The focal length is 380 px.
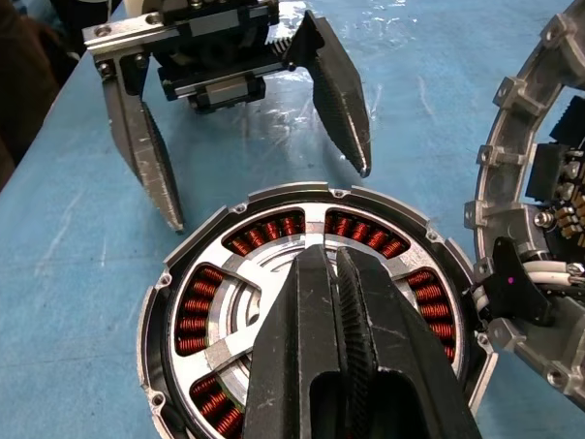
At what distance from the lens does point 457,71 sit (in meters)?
0.25

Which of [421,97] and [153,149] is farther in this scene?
[421,97]

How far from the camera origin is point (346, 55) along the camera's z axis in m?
0.15

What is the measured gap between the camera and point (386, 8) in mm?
327

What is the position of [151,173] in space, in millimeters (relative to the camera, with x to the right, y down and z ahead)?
(-50, -16, 134)

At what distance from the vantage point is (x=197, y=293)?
116mm

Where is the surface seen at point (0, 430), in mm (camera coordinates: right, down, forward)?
(-94, 68, 119)

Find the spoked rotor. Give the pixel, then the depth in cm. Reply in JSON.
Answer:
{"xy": [258, 300], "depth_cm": 11.7}

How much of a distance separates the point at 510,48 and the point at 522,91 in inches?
8.14

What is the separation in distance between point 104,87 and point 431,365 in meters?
0.15

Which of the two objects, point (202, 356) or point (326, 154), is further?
point (326, 154)

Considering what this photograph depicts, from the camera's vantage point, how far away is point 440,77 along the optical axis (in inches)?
9.60

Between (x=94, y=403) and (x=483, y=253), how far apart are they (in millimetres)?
131

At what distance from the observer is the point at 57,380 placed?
130mm

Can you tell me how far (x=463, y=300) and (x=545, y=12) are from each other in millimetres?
318

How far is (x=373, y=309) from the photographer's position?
0.07 metres

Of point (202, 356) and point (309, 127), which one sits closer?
point (202, 356)

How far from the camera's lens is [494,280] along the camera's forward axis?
0.10m
